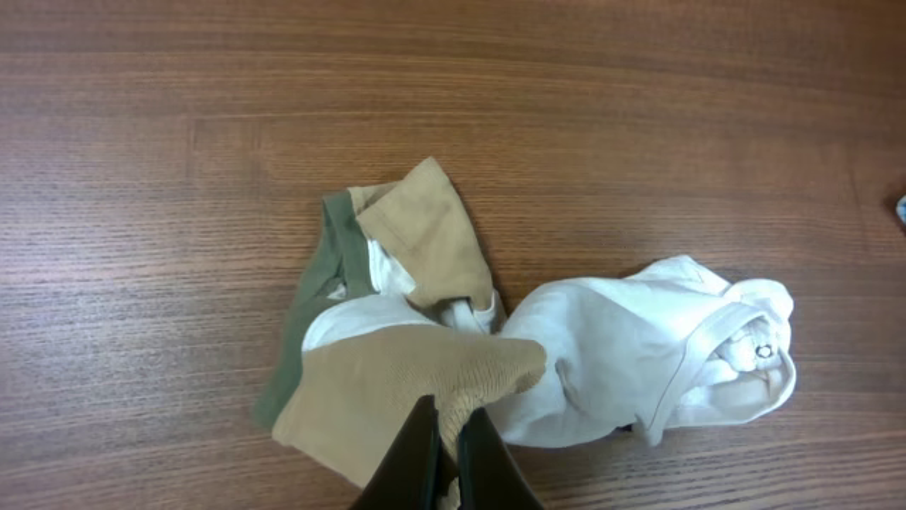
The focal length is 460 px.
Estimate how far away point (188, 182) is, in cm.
26.4
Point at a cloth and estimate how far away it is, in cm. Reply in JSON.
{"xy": [666, 340], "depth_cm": 27.7}
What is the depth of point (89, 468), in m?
0.22
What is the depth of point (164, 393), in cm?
23.7
